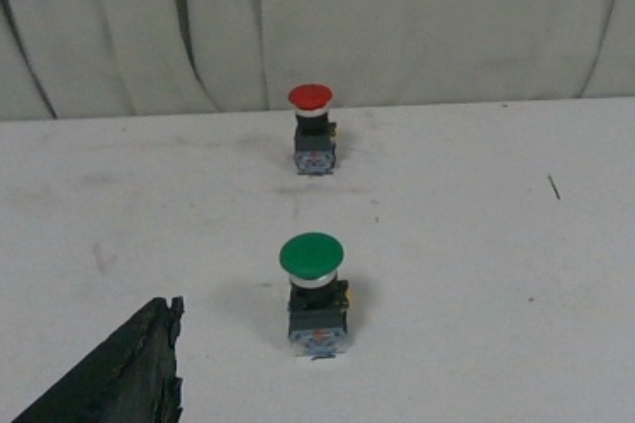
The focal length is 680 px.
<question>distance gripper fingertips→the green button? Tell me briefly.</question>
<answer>Something like 12.1 inches.</answer>
